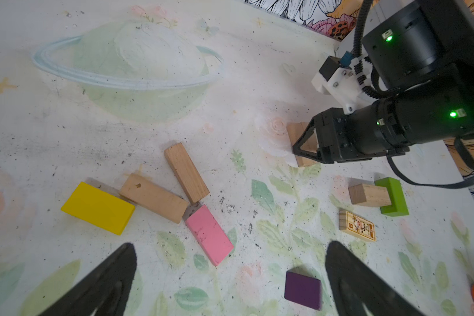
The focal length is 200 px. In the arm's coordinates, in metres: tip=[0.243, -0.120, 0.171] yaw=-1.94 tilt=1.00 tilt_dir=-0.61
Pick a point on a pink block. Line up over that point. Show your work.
Pink block: pixel (211, 237)
Spot straight below the gripper: (182, 256)
Gap right in the picture ≈ 0.030 m
Gap up in the picture ≈ 0.018 m
Picture right, in the arm's axes = (cos(yaw), sin(yaw)) = (cos(-1.94), sin(-1.94)) = (-0.361, -0.933)
Picture up, in the arm's axes = (-sin(yaw), cos(yaw)) = (0.933, -0.361)
Move = gap right * picture right + gap up * picture up = 0.030 * (-0.361, -0.933) + 0.018 * (0.933, -0.361) = (0.006, -0.034) m
Target = tip + move = (0.243, -0.120) + (0.006, -0.034) = (0.249, -0.154) m
Distance to move = sqrt(0.006^2 + (-0.034)^2) = 0.035 m
Lined up before moving (within 0.02 m)? 0.035 >= 0.02, so no
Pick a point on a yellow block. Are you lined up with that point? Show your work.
Yellow block: pixel (92, 205)
Spot straight below the gripper: (182, 256)
Gap right in the picture ≈ -0.099 m
Gap up in the picture ≈ 0.044 m
Picture right, in the arm's axes = (cos(yaw), sin(yaw)) = (cos(-1.94), sin(-1.94)) = (-0.361, -0.933)
Picture up, in the arm's axes = (-sin(yaw), cos(yaw)) = (0.933, -0.361)
Move = gap right * picture right + gap up * picture up = -0.099 * (-0.361, -0.933) + 0.044 * (0.933, -0.361) = (0.077, 0.076) m
Target = tip + move = (0.243, -0.120) + (0.077, 0.076) = (0.320, -0.044) m
Distance to move = sqrt(0.077^2 + 0.076^2) = 0.108 m
Lined up (within 0.02 m)? 0.108 >= 0.02, so no
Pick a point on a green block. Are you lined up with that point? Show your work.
Green block: pixel (397, 209)
Spot straight below the gripper: (182, 256)
Gap right in the picture ≈ 0.359 m
Gap up in the picture ≈ 0.064 m
Picture right, in the arm's axes = (cos(yaw), sin(yaw)) = (cos(-1.94), sin(-1.94)) = (-0.361, -0.933)
Picture up, in the arm's axes = (-sin(yaw), cos(yaw)) = (0.933, -0.361)
Move = gap right * picture right + gap up * picture up = 0.359 * (-0.361, -0.933) + 0.064 * (0.933, -0.361) = (-0.070, -0.358) m
Target = tip + move = (0.243, -0.120) + (-0.070, -0.358) = (0.173, -0.478) m
Distance to move = sqrt((-0.070)^2 + (-0.358)^2) = 0.365 m
Lined up (within 0.02 m)? 0.365 >= 0.02, so no
